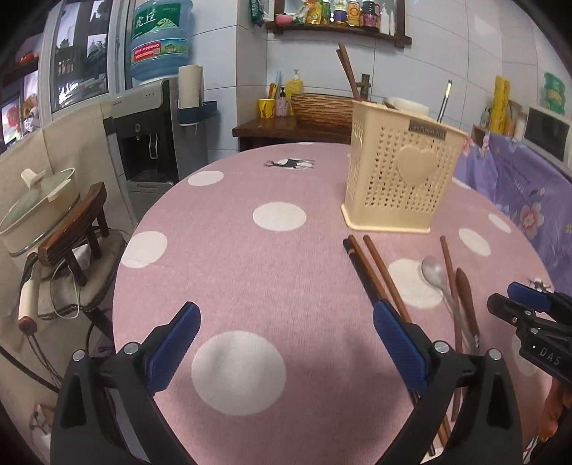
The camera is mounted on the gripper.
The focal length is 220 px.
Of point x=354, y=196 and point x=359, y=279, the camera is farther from point x=354, y=196.
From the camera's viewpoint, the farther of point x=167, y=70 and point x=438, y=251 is point x=167, y=70.
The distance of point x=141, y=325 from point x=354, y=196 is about 27.1 centimeters.
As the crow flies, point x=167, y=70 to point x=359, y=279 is 95.2 centimeters.
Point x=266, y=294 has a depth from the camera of 19.6 centimeters.
